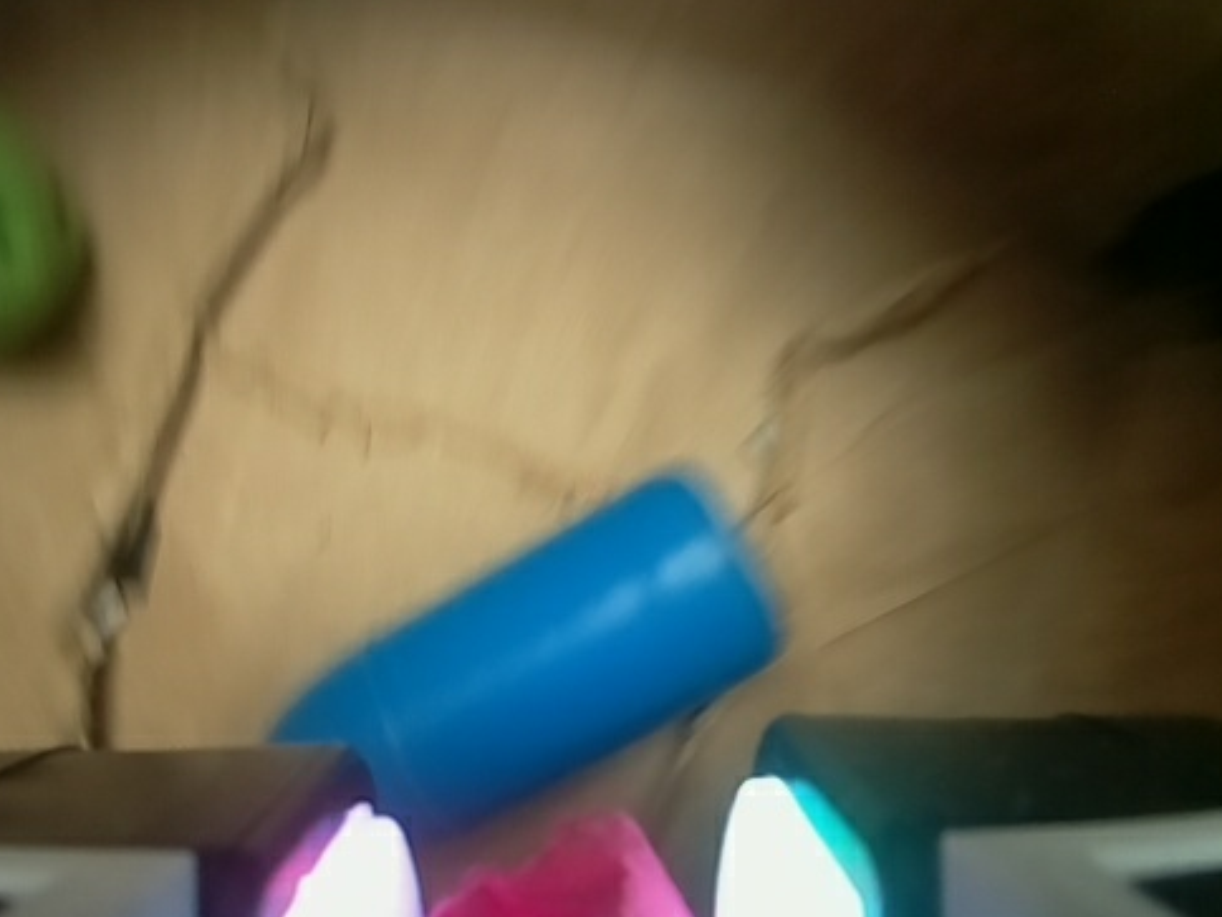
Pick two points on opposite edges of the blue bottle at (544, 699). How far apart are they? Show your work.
Real size ≈ 3.2 cm
Edge pixels: (476, 583), (585, 768)
Size in pixels = √((585 − 476)² + (768 − 583)²) = 215 px
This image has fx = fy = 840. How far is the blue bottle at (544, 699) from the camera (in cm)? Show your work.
Distance from the camera = focal length × real size ÷ size in pixels = 840 × 3.2 ÷ 215 = 12.5 cm
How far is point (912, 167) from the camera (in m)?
0.14
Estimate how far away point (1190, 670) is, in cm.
13.7
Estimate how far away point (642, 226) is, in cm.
14.8
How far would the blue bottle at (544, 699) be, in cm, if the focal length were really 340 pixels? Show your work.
Distance from the camera = focal length × real size ÷ size in pixels = 340 × 3.2 ÷ 215 = 5.1 cm
